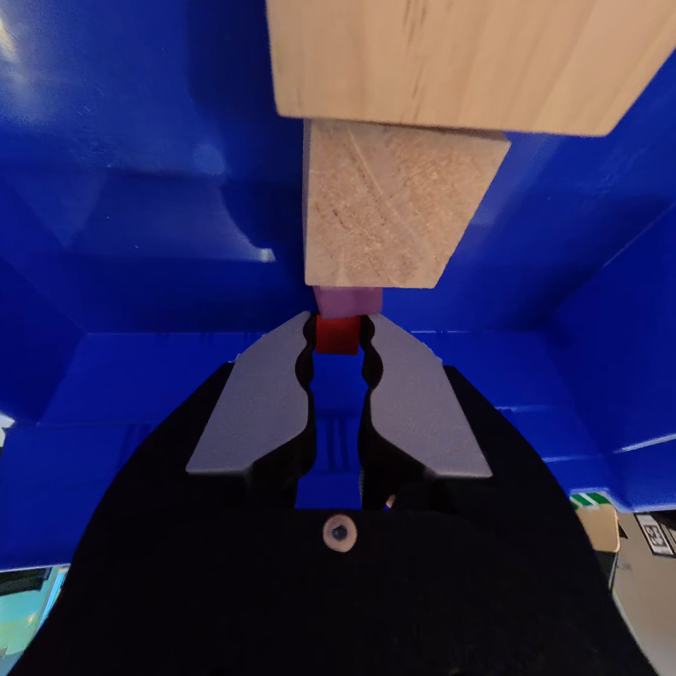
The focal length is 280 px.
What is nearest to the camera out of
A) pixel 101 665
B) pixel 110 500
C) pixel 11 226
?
pixel 101 665

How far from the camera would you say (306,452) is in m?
0.072

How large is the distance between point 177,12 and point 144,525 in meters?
0.108

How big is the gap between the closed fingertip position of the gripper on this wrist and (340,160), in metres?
0.093

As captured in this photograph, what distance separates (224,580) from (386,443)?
0.131 feet

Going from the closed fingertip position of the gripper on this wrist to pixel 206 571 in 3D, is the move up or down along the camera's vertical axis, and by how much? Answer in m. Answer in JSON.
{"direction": "down", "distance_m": 0.047}

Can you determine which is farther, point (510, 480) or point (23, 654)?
point (510, 480)

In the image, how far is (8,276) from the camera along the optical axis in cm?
11.2

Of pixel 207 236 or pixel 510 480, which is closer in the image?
pixel 510 480

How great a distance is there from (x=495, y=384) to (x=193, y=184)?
172 mm

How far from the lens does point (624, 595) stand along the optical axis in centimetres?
436.2

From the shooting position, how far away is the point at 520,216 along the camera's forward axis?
0.112 m

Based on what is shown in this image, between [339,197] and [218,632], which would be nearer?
[218,632]

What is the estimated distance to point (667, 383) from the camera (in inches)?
4.68

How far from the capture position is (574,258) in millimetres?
133

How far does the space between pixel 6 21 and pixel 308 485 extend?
164 mm

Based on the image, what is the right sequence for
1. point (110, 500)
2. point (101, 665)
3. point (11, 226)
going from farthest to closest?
point (11, 226), point (110, 500), point (101, 665)

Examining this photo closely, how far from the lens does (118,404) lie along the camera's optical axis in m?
0.137

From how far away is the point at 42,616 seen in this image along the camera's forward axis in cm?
292.3

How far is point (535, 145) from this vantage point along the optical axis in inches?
3.60

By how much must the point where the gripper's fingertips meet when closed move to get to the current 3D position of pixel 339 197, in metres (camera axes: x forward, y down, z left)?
(-0.084, -0.019, 0.000)

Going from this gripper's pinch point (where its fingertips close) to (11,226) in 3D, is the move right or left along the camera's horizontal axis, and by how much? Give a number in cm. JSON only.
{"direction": "left", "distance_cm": 11.6}

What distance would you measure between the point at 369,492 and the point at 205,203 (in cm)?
13.4

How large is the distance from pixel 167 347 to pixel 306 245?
0.124 m

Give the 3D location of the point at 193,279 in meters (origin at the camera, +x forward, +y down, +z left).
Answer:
(0.128, -0.026, 0.065)

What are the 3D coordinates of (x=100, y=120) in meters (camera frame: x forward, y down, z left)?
(0.078, -0.060, 0.065)

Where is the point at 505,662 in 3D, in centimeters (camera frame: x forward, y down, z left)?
(3.7, 4.2, -2.2)
